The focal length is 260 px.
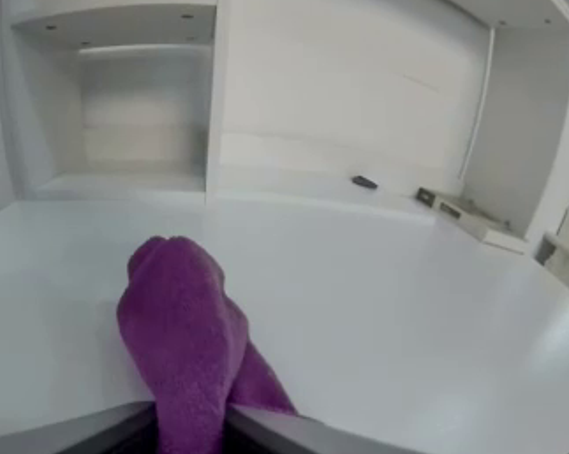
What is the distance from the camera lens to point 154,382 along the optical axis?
0.078 m

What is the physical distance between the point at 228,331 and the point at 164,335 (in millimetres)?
25

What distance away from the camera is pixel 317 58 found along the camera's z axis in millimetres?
539

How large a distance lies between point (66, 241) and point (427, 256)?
1.393ft

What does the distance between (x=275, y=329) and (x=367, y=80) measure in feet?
1.976

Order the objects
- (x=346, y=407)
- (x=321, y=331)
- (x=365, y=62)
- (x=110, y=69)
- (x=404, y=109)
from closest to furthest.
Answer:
(x=346, y=407)
(x=321, y=331)
(x=110, y=69)
(x=365, y=62)
(x=404, y=109)

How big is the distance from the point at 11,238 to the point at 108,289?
0.154 metres

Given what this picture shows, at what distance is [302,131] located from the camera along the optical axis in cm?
58.8

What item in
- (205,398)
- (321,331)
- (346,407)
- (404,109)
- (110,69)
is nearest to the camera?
(205,398)

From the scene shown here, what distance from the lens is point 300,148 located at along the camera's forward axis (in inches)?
23.06

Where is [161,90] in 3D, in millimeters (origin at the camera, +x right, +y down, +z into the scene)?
(-219, -275, 458)

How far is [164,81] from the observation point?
45.4 centimetres

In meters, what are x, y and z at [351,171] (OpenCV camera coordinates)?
(0.155, -0.127, 0.638)

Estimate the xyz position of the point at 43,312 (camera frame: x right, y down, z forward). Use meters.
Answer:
(-0.152, 0.052, 0.117)

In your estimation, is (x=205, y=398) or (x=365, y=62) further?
(x=365, y=62)

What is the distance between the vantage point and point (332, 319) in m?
0.191

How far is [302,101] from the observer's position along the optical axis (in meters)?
0.563

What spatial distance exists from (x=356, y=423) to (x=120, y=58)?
0.618m

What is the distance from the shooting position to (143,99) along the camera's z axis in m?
0.453

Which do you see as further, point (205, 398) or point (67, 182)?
point (67, 182)

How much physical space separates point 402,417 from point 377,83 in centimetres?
64.3

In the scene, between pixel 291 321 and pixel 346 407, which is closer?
pixel 346 407

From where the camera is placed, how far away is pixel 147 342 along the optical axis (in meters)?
0.085
